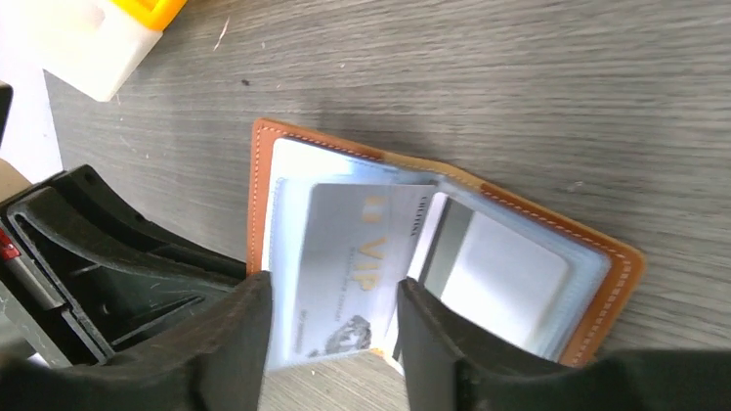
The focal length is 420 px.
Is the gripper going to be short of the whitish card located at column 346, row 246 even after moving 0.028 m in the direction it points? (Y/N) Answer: N.
